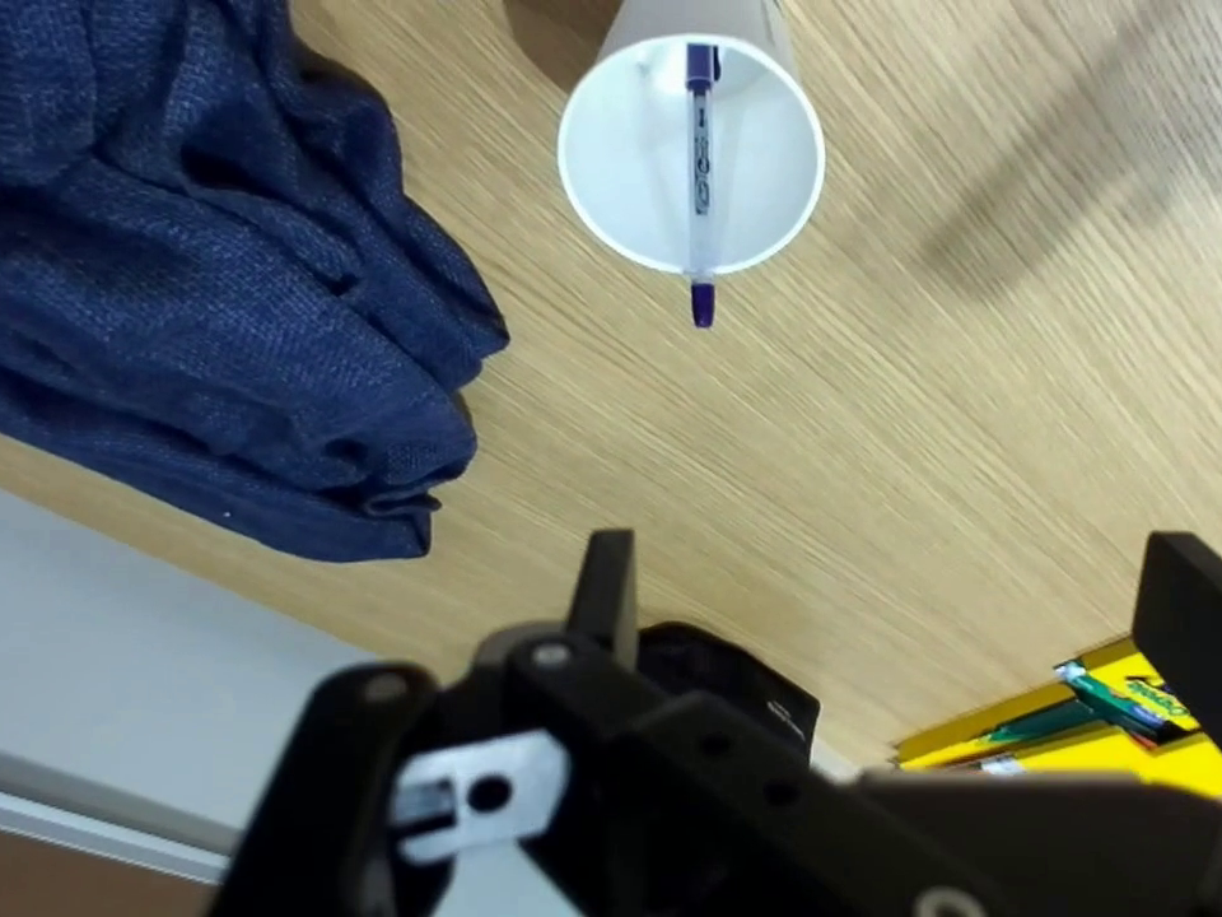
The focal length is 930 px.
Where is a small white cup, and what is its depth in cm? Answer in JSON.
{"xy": [625, 122], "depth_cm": 34.6}
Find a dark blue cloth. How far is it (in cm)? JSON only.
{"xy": [189, 303], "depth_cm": 38.0}
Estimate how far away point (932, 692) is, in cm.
80.6
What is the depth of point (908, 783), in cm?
9.3
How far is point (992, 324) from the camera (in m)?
0.490
